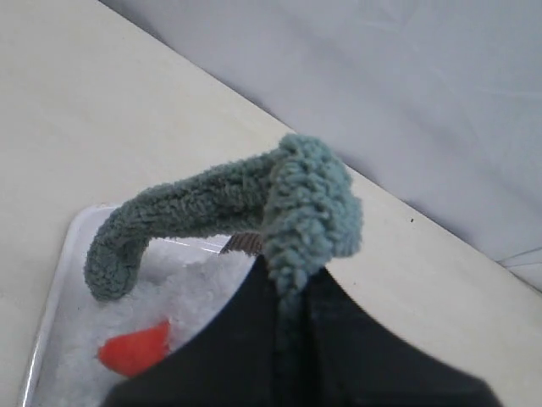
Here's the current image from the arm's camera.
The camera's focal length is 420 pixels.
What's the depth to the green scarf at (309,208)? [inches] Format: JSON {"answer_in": 4.2}
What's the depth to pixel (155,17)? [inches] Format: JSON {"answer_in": 18.7}
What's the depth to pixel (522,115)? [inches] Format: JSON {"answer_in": 18.5}
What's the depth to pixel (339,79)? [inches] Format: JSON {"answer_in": 19.1}
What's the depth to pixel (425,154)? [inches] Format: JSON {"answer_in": 21.5}
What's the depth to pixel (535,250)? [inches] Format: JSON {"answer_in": 25.7}
